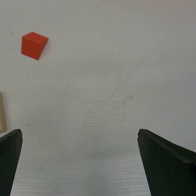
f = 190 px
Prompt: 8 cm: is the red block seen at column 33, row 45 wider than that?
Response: no

